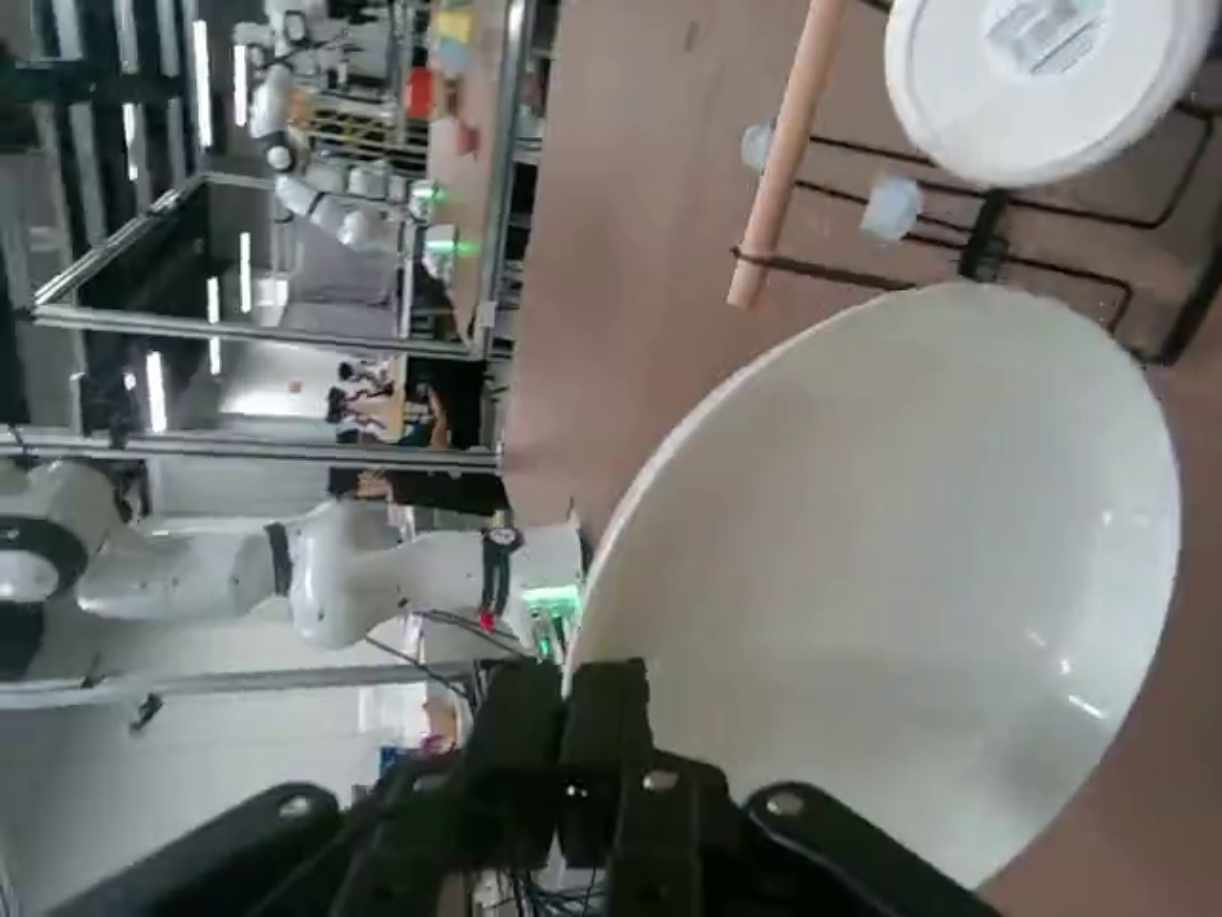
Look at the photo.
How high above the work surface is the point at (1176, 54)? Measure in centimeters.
Around 12.2 centimetres.
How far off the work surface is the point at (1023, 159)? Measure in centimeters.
Around 13.2 centimetres.
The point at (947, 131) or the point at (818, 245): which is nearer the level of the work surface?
The point at (818, 245).
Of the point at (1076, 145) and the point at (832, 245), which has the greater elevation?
The point at (1076, 145).
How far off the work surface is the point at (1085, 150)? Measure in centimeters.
Around 12.3 centimetres.
